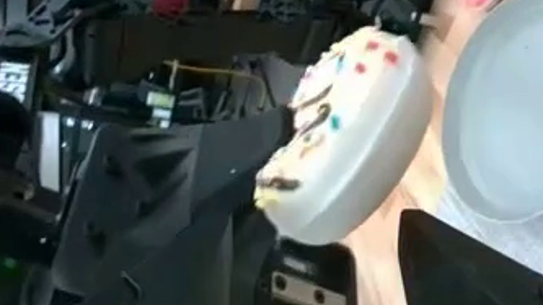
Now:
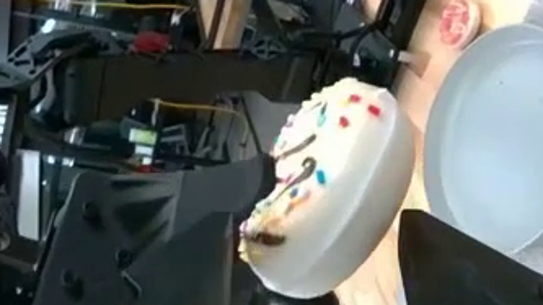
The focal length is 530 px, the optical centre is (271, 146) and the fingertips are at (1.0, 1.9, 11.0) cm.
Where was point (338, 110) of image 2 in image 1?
[355, 57]
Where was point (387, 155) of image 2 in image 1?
[403, 101]
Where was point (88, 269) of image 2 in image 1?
[109, 221]
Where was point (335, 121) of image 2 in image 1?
[351, 67]
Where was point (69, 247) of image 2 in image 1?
[91, 199]
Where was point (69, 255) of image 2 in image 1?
[91, 207]
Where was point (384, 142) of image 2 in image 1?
[400, 88]
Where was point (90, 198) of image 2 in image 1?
[111, 152]
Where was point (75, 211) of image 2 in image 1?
[96, 165]
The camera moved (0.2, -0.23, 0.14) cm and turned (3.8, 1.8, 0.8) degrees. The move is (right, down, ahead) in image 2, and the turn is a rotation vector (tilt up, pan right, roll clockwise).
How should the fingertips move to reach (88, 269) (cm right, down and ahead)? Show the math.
Same point in image 1: (109, 221)
Lens distortion: small
With the camera's turn undone = (109, 221) rotated by (-3.8, -1.8, -0.8) degrees = (90, 261)
Disparity in y = 261 − 269 = -8 px, too small to triangulate
Depth by eye ≈ 15.7 cm
Right of the camera = (x − centre x) × depth / focal length = (88 − 271) × 15.7 / 530 = -5.4 cm
Down from the camera = (y − centre y) × depth / focal length = (269 − 146) × 15.7 / 530 = 3.6 cm
Offset = (right, down, depth) − fingertips = (-5.4, 3.6, 15.7) − (1.0, 1.9, 11.0) = (-6.4, 1.7, 4.7) cm
If I closed now, would that point be between the fingertips? no
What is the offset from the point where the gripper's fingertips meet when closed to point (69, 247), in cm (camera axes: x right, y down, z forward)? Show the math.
Same point in image 1: (91, 199)
Lens distortion: small
With the camera's turn undone = (91, 199) rotated by (-3.8, -1.8, -0.8) degrees = (71, 238)
Disparity in y = 238 − 247 = -9 px, too small to triangulate
Depth by eye ≈ 15.8 cm
Right of the camera = (x − centre x) × depth / focal length = (69 − 271) × 15.8 / 530 = -6.0 cm
Down from the camera = (y − centre y) × depth / focal length = (247 − 146) × 15.8 / 530 = 3.0 cm
Offset = (right, down, depth) − fingertips = (-6.0, 3.0, 15.8) − (1.0, 1.9, 11.0) = (-7.0, 1.1, 4.8) cm
If I closed now, would that point be between the fingertips? no
